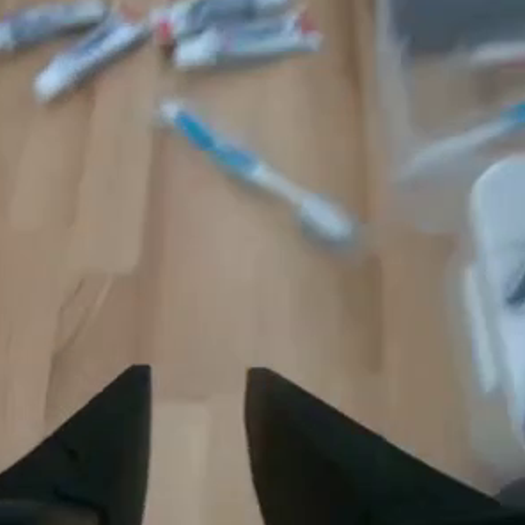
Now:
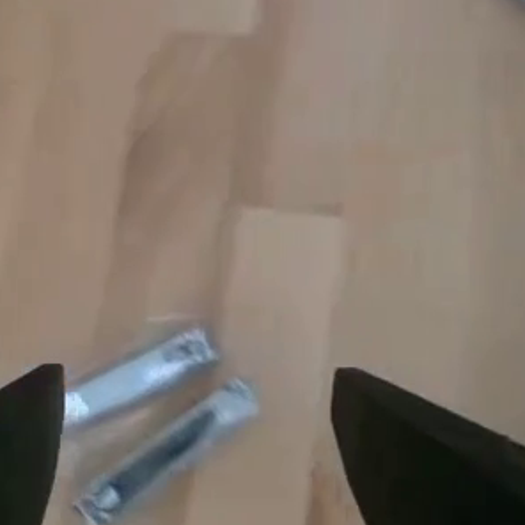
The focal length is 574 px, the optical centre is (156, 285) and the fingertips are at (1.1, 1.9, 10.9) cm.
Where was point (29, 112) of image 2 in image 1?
out of view
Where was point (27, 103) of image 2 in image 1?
out of view
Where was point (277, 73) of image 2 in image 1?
[155, 300]
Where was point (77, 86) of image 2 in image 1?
[12, 314]
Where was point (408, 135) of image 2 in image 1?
[248, 340]
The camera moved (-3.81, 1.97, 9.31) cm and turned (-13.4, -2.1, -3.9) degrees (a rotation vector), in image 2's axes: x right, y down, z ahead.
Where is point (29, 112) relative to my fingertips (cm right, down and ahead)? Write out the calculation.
Match in image 1: out of view, so can't triangulate
Depth ~ 26.0 cm
Right of the camera = (x - centre x) * depth / focal length = (29 - 156) * 26.0 / 574 = -5.8 cm
Down from the camera = (y - centre y) * depth / focal length = (112 - 285) * 26.0 / 574 = -7.8 cm
From the fingertips = (right, down, depth) - fingertips = (-5.8, -7.8, 26.0) - (1.1, 1.9, 10.9) = (-6.9, -9.7, 15.1) cm
Between the fingers? no
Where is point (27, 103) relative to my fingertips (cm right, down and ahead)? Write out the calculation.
Match in image 1: out of view, so can't triangulate
Depth ~ 26.1 cm
Right of the camera = (x - centre x) * depth / focal length = (27 - 156) * 26.1 / 574 = -5.9 cm
Down from the camera = (y - centre y) * depth / focal length = (103 - 285) * 26.1 / 574 = -8.3 cm
From the fingertips = (right, down, depth) - fingertips = (-5.9, -8.3, 26.1) - (1.1, 1.9, 10.9) = (-7.0, -10.2, 15.2) cm
Between the fingers? no
